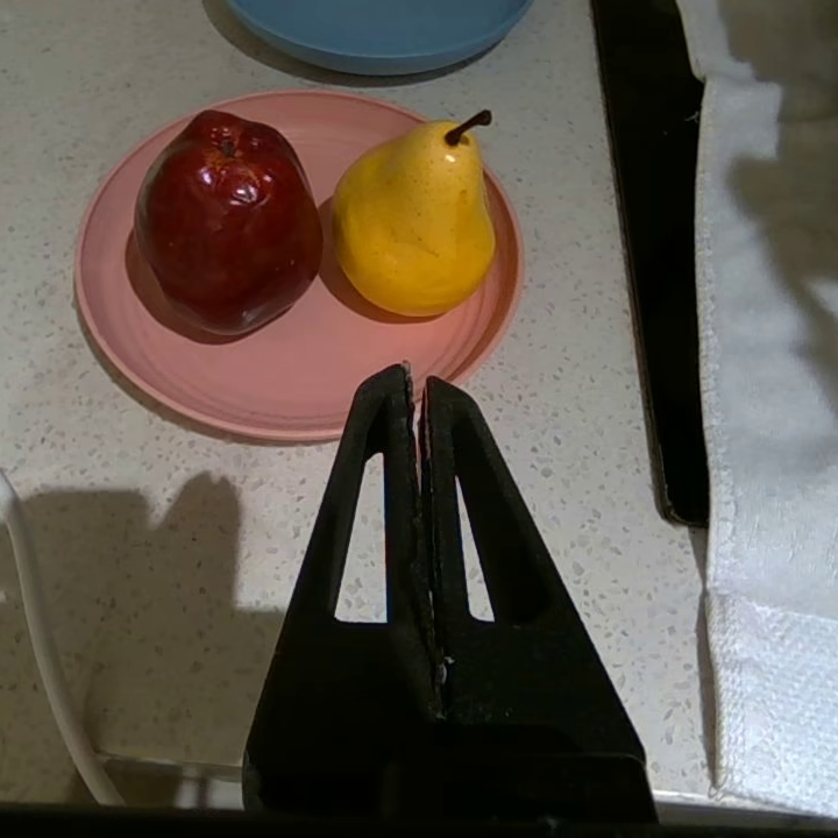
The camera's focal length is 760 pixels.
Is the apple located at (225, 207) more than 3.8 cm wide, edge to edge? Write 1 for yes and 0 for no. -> 1
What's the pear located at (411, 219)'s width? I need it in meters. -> The pear located at (411, 219) is roughly 0.063 m across.
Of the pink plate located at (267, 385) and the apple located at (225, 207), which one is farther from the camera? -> Between the pink plate located at (267, 385) and the apple located at (225, 207), the one that lies farther from the camera is the pink plate.
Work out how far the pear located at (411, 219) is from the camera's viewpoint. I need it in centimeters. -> The pear located at (411, 219) sits 29.1 cm from the camera.
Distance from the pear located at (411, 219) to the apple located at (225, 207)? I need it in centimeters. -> The segment joining the apple located at (225, 207) and the pear located at (411, 219) has a length of 7.1 cm.
